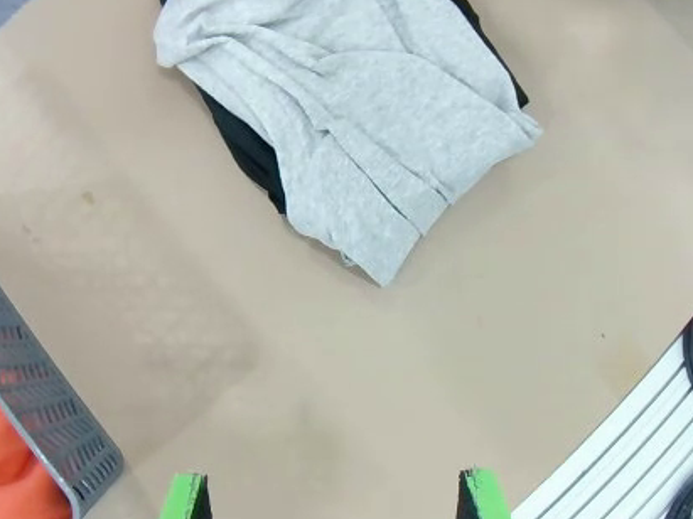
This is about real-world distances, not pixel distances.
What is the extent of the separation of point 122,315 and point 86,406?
77 mm

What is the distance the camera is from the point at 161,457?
43.1 cm

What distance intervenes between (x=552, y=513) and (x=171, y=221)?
1.586 feet

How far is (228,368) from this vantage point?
440mm

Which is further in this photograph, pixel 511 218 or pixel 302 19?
pixel 511 218

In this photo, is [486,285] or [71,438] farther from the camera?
[486,285]

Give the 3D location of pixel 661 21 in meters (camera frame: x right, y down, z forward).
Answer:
(0.297, -0.229, 0.493)

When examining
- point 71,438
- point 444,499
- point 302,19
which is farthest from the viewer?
point 444,499

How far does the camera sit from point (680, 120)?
1.588ft

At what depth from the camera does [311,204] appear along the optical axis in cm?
41.0

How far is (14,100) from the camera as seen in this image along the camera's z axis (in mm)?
449

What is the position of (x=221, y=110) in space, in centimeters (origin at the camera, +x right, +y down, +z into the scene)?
(-9.0, -10.9, 42.8)

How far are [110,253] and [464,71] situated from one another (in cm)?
29.8

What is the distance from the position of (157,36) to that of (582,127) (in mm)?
345

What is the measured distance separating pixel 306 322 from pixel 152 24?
0.902ft

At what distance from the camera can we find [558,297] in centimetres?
46.1

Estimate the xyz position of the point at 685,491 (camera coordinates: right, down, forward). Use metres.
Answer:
(0.397, 0.260, 0.594)

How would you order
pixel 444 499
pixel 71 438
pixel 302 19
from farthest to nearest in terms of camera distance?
pixel 444 499 → pixel 302 19 → pixel 71 438

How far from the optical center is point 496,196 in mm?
465

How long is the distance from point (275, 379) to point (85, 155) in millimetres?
232

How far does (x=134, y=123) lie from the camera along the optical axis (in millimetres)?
453

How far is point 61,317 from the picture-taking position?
17.15 inches

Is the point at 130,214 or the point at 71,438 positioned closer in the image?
the point at 71,438
